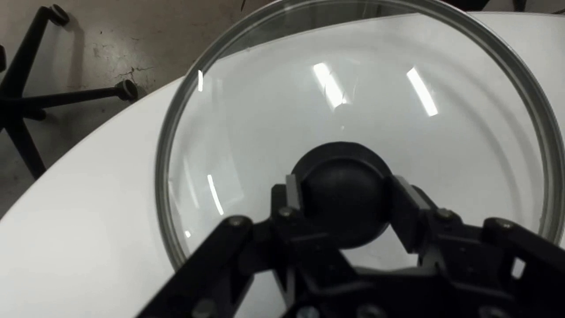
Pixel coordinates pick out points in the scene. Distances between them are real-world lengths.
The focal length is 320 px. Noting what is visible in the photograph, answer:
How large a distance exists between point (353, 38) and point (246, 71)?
79mm

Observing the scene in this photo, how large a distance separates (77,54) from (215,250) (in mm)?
1425

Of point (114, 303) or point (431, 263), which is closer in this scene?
point (431, 263)

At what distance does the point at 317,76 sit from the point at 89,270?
0.24 m

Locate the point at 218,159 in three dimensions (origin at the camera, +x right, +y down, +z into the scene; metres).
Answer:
(-0.047, -0.001, 0.237)

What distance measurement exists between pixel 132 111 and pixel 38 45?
3.920 feet

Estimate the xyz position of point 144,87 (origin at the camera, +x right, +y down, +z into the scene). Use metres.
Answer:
(-0.493, -0.257, 1.152)

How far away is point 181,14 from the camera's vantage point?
116.1 cm

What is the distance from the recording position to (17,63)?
107.5 cm

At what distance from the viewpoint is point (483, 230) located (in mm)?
121

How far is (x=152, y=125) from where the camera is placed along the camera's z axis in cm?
26.3

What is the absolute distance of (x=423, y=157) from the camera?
215mm

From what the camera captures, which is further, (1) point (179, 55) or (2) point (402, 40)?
(1) point (179, 55)

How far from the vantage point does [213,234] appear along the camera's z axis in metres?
0.11

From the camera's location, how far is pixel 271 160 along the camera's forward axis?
235 millimetres

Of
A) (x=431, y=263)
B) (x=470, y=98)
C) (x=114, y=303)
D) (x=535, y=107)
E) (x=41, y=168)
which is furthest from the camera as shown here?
(x=41, y=168)

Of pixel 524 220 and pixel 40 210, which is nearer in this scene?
pixel 524 220

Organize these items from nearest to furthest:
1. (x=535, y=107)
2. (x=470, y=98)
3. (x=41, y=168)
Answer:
(x=535, y=107) < (x=470, y=98) < (x=41, y=168)

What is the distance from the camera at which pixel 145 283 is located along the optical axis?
0.825 feet

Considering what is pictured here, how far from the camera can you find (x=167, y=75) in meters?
1.14

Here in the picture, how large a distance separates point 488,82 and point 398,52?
0.198 feet

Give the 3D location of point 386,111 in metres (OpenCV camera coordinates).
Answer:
(0.071, -0.033, 0.222)

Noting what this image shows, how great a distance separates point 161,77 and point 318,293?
1192mm
